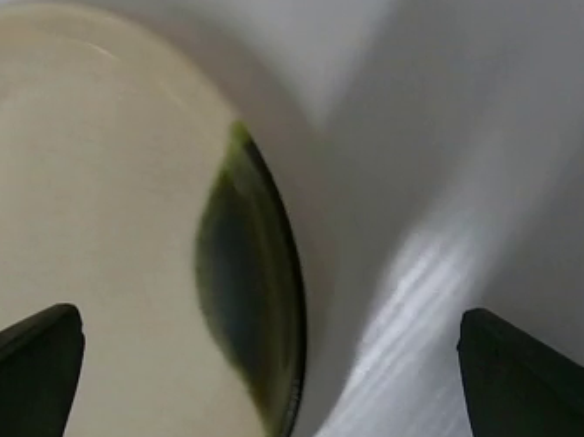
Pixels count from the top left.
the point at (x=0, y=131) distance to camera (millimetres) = 202
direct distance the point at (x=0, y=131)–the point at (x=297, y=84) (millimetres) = 97
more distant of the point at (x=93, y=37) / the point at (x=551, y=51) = point at (x=93, y=37)
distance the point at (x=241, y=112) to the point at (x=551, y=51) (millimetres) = 70
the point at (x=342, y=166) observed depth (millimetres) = 157
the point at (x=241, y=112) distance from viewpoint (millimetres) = 164
